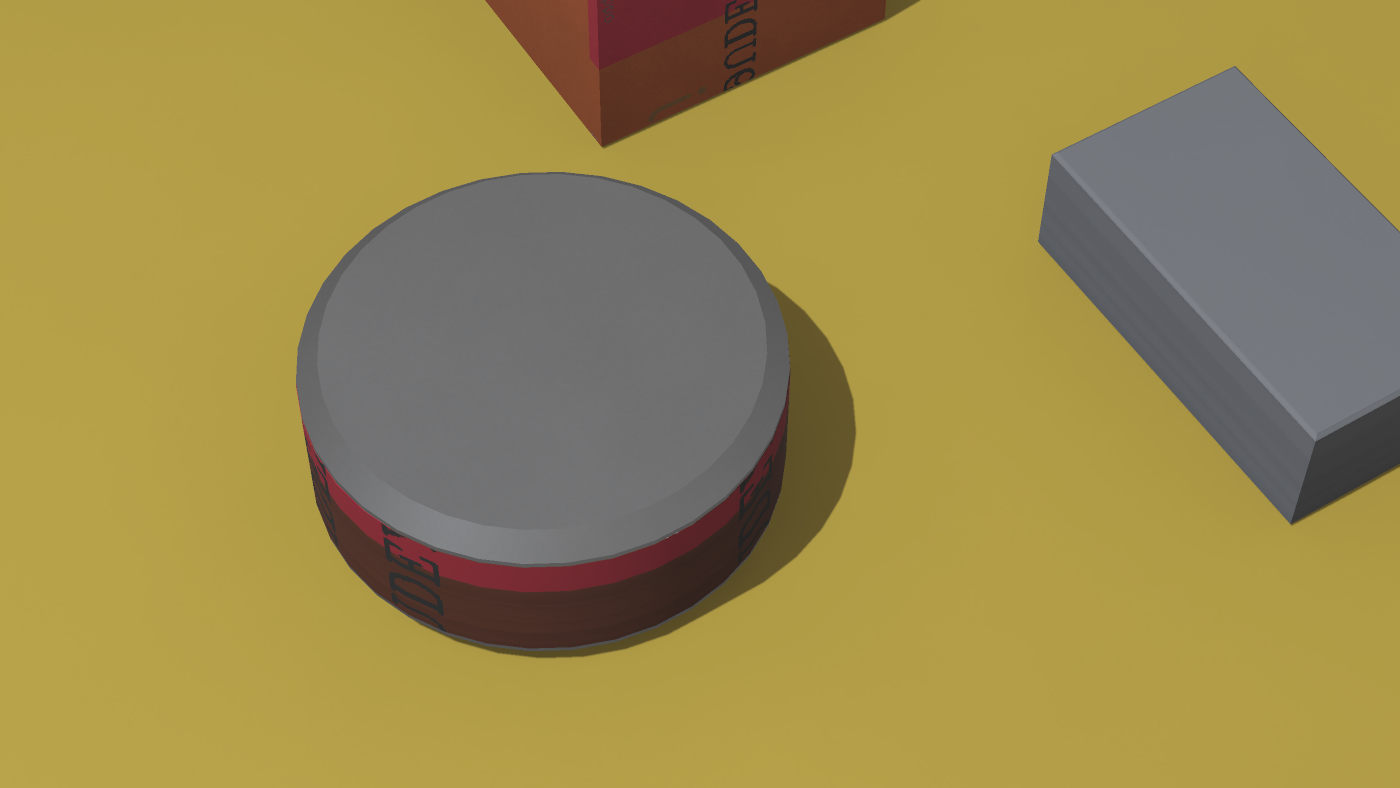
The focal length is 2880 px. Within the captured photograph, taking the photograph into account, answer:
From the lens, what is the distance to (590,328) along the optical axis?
495mm

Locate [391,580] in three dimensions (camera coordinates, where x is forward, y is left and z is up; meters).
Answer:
(0.491, 0.052, -0.032)

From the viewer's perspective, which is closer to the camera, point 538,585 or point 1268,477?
point 538,585

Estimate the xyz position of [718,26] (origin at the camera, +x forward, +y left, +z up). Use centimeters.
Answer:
(55.9, -0.4, 7.1)

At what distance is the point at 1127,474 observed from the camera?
0.521 meters

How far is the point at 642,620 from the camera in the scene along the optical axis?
49.2 centimetres

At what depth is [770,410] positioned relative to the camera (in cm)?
48.8

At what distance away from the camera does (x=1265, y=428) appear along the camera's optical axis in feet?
1.662

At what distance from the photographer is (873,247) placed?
1.812 ft

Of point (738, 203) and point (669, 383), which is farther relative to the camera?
point (738, 203)

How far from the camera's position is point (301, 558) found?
50.9cm

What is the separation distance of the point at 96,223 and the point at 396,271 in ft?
0.270

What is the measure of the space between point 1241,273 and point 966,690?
91 millimetres

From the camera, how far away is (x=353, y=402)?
1.593 ft

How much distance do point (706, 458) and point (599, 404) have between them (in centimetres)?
2.1

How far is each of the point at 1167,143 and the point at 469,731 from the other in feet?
0.553

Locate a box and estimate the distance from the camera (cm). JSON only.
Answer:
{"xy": [1242, 283], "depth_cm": 51.3}

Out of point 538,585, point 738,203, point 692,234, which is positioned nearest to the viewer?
point 538,585
